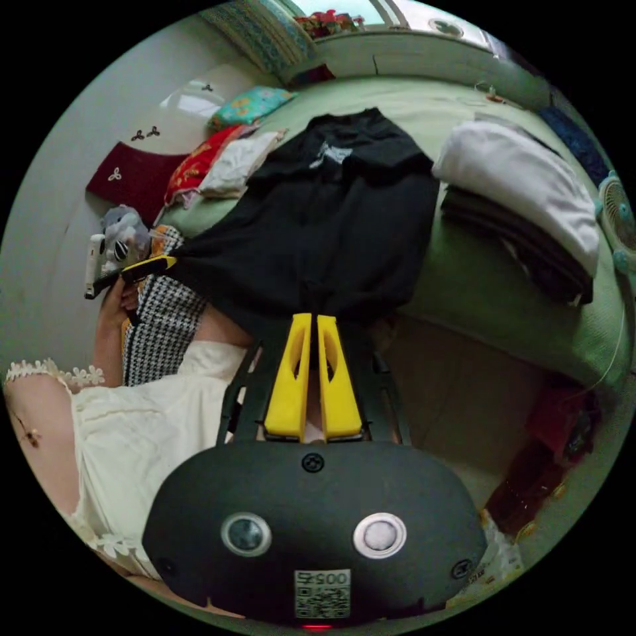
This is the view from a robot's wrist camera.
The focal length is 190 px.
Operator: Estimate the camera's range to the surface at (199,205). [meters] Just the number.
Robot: 0.570
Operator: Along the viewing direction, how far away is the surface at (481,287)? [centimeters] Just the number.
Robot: 21.5
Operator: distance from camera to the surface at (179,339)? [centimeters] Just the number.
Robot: 75.3
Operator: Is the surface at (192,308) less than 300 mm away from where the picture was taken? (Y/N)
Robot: N
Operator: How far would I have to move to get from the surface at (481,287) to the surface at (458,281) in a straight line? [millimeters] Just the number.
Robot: 40
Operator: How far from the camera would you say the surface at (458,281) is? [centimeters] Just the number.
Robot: 23.1
